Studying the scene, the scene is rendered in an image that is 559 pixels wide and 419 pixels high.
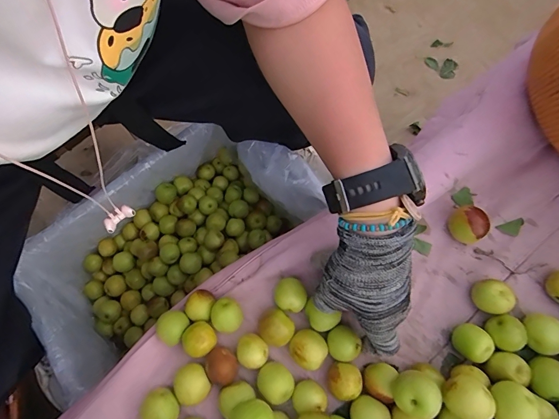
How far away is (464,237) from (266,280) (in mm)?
202

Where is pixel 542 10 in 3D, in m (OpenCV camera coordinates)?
(0.614, -0.470, 0.860)

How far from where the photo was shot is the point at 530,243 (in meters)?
0.39

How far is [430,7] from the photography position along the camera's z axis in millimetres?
929

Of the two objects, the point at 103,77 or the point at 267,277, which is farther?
the point at 267,277

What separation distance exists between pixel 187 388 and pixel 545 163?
0.43 m

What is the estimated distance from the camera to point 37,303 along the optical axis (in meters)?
0.48

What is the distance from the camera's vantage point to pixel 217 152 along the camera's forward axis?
0.66 meters

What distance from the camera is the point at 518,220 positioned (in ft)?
1.30

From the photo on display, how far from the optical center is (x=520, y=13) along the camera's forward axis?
895mm

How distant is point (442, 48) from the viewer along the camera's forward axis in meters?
0.89

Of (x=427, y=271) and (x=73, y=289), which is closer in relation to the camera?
(x=427, y=271)

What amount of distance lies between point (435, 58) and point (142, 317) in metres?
0.87

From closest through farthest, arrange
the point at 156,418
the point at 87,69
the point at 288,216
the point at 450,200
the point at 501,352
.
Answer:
the point at 87,69 → the point at 156,418 → the point at 501,352 → the point at 450,200 → the point at 288,216

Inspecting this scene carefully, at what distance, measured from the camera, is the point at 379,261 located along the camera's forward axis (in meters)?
0.25

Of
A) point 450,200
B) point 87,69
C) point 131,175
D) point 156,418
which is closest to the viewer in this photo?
point 87,69

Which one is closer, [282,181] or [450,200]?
[450,200]

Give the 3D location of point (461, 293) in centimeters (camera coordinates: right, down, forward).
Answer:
(17.5, 8.1, 37.6)

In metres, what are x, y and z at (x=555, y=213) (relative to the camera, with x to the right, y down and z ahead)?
(0.283, 0.002, 0.398)

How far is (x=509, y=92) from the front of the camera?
0.41 m

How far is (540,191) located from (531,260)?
77 mm

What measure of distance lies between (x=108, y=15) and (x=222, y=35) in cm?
12.7

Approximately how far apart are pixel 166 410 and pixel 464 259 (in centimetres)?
31.5
